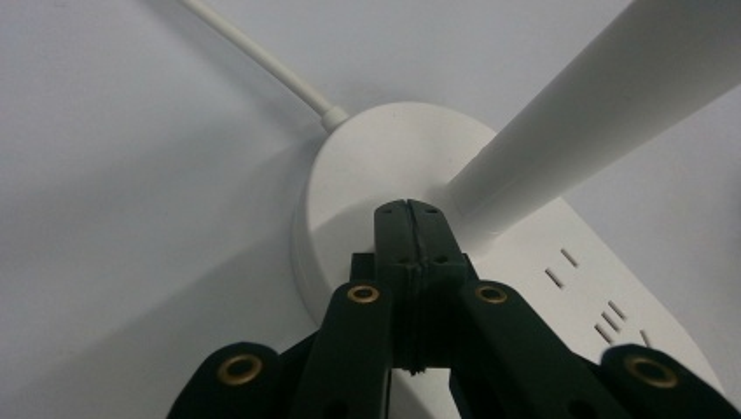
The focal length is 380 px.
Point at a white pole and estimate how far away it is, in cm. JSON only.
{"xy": [657, 65], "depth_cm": 6.1}
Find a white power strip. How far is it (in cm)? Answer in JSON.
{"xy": [392, 156], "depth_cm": 12.6}
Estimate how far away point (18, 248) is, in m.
0.103
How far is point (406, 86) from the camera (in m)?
0.194
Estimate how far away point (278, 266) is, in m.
0.127
